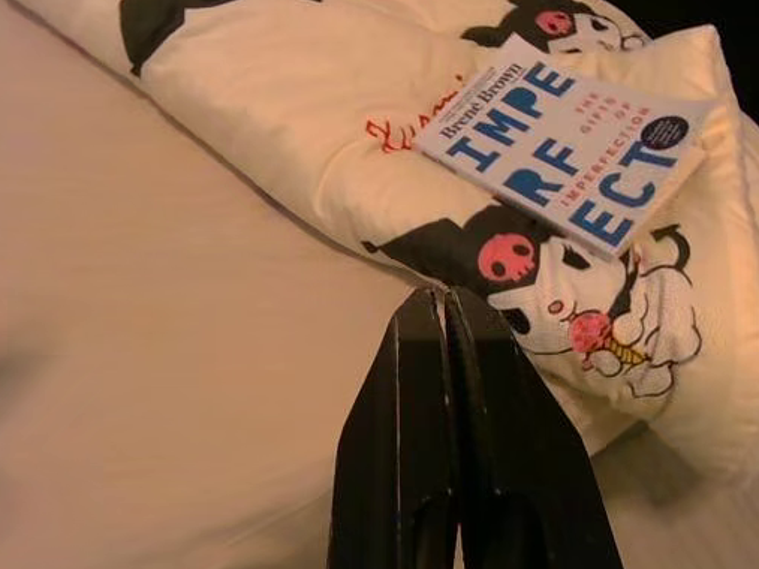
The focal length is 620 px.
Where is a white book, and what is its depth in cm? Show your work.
Position in the image: (559, 153)
Edge pixels: (476, 74), (676, 190)
Size in pixels = √((676 − 476)² + (190 − 74)²) = 231 px
True size ≈ 18.8 cm
Distance from the camera = focal length × true size ÷ size in pixels = 620 × 18.8 ÷ 231 = 50.5 cm
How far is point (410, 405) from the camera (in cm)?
7.7
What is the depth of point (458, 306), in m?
0.094
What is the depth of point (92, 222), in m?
0.473
